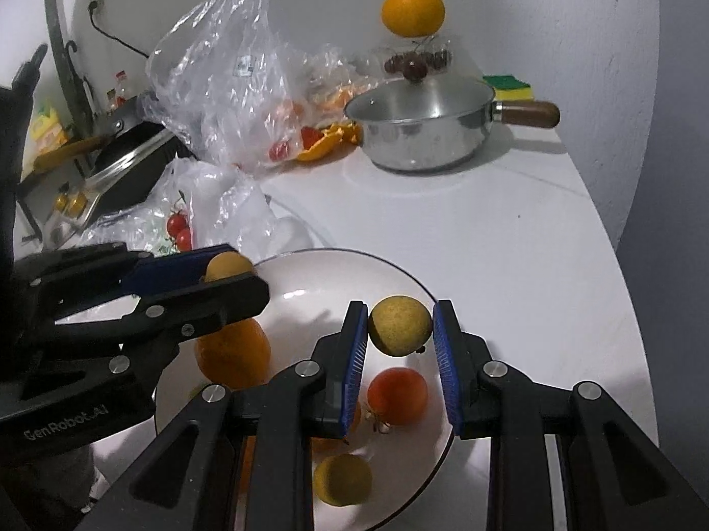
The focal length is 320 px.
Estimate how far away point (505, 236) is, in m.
0.231
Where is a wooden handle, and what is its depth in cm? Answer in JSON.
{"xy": [521, 113], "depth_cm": 28.4}
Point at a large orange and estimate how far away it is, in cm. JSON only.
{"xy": [413, 11], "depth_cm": 36.7}
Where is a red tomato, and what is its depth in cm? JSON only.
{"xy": [175, 223], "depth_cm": 29.9}
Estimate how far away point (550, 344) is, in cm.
15.6
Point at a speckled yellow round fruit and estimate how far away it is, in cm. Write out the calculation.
Position in the image: (399, 324)
Edges: (399, 295), (399, 356)
Size in the image = 356 - 295 = 61 px
Actual size ≈ 2.3 cm
Distance from the camera = focal length × actual size / size in the image = 320 × 2.3 / 61 = 12.1 cm
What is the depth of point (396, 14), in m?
0.378
